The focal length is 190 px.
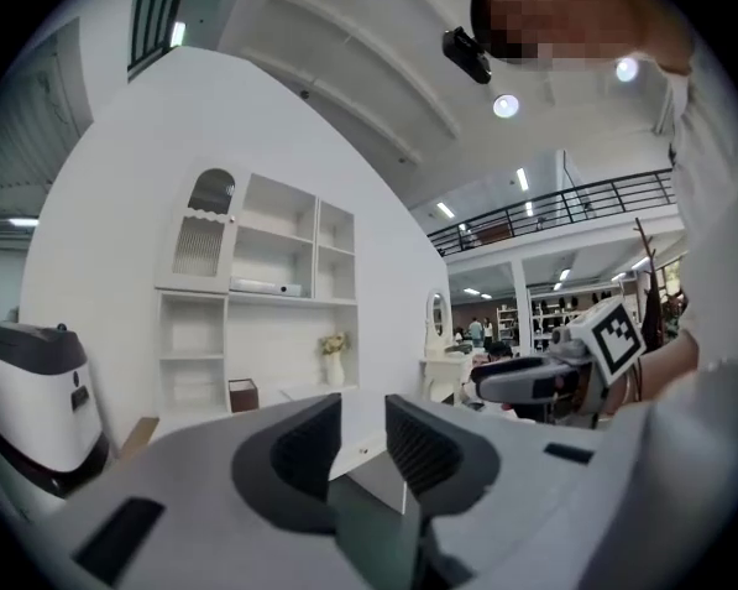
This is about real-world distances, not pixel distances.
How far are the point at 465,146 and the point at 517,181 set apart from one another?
170.7cm

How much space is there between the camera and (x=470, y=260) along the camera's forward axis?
4.223 meters

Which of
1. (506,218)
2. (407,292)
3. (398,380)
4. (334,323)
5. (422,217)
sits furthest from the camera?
(422,217)

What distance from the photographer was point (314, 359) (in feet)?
3.706

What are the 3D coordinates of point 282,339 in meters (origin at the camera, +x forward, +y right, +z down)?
(1.021, -0.508, 0.260)

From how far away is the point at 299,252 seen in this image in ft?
3.574

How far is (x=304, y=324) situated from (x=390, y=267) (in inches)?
39.27

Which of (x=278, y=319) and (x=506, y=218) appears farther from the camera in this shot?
(x=506, y=218)

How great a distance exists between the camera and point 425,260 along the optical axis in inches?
91.65

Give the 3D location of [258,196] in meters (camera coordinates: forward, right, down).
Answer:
(0.934, -0.641, -0.584)

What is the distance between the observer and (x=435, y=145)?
4228mm

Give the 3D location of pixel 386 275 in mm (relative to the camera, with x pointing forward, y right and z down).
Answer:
(1723, 160, -185)

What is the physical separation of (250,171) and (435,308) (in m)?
2.227

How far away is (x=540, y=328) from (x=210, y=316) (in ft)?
15.372

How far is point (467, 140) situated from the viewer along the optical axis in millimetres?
3820

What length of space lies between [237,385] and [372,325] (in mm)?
1022

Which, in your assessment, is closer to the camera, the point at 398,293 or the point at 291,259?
the point at 291,259

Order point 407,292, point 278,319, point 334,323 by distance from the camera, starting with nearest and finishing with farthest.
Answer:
point 278,319 → point 334,323 → point 407,292

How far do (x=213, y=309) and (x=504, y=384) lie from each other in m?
1.127

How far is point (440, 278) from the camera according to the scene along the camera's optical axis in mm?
2547

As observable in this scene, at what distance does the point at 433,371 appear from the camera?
1.780m

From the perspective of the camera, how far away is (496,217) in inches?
163.65

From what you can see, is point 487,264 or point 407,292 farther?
point 487,264
